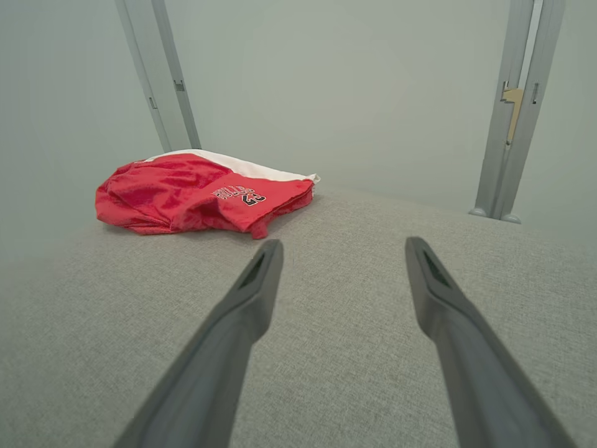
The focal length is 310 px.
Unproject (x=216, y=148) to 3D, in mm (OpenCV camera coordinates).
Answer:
(-293, -272, 1147)

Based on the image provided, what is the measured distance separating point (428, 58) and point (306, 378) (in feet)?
2.068

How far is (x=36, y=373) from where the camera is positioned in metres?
0.267

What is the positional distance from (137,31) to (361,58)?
2.429 ft

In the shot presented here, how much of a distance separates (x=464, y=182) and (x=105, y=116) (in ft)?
3.355

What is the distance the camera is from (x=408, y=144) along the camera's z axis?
27.16 inches

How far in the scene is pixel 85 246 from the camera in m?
0.433

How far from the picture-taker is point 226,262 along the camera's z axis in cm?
34.1

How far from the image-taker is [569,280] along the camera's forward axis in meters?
0.253

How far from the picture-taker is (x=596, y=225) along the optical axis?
517 mm

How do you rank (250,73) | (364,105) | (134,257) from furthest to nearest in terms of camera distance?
(250,73), (364,105), (134,257)

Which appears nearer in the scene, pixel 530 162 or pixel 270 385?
pixel 270 385

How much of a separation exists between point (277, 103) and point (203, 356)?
89.3 cm

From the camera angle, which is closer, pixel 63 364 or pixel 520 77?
pixel 63 364

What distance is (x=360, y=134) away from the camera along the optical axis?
75.5 cm

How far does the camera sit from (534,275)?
26.5 cm

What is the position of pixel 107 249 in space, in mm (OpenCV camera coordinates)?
(-239, 33, 410)

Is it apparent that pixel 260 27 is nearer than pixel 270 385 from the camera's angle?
No

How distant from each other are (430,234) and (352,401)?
0.218m

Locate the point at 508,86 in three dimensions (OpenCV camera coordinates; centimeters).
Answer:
(38.6, -25.5, 52.1)

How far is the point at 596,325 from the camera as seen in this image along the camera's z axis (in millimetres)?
208

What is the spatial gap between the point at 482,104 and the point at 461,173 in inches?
5.76

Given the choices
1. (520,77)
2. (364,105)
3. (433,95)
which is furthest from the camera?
(364,105)
